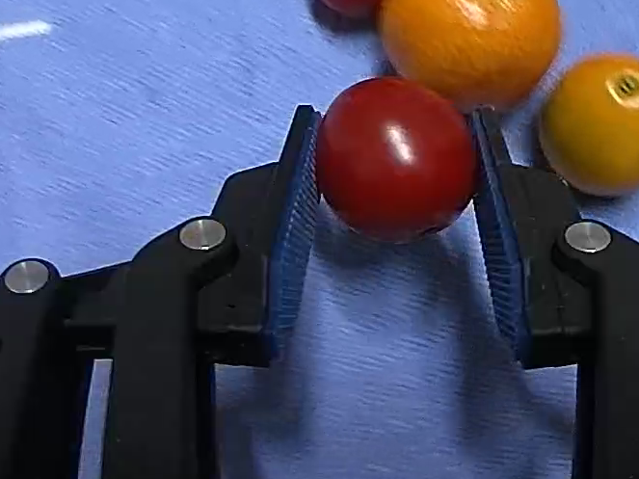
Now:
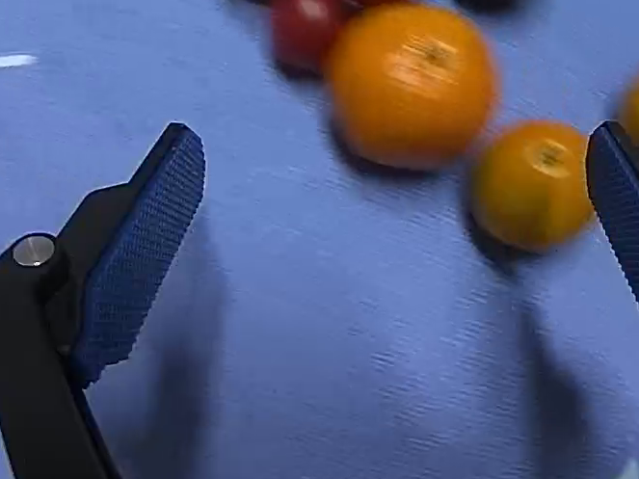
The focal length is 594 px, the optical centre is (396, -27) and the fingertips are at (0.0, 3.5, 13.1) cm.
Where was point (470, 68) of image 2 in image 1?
out of view
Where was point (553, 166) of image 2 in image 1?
[633, 97]
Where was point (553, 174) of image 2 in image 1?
[635, 106]
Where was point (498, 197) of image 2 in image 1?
[576, 135]
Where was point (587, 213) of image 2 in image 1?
out of view
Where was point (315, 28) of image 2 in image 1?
out of view
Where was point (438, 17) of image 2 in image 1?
out of view
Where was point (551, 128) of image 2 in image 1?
[624, 60]
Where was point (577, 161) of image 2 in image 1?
out of view
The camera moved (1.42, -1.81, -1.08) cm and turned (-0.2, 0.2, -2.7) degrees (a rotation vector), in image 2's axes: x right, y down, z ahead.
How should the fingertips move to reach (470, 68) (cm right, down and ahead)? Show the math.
In image 1: out of view, so can't triangulate
Depth by eye: about 15.3 cm
Right of the camera = (x - centre x) * depth / focal length = (470 - 396) * 15.3 / 594 = 1.9 cm
Down from the camera = (y - centre y) * depth / focal length = (68 - (-27)) * 15.3 / 594 = 2.4 cm
From the fingertips = (right, down, depth) - fingertips = (1.9, 2.4, 15.3) - (0.0, 3.5, 13.1) = (1.9, -1.1, 2.2) cm
Would closing now pinch that exact spot? no
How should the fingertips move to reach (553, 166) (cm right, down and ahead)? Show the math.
In image 1: (633, 97)
Lens distortion: too large to triangulate
Depth by eye: about 14.1 cm
Right of the camera: about 4.0 cm
Down from the camera: about 4.9 cm
From the fingertips = (right, down, depth) - fingertips = (4.0, 4.9, 14.1) - (0.0, 3.5, 13.1) = (4.0, 1.4, 1.0) cm
Would closing now pinch that exact spot? maybe
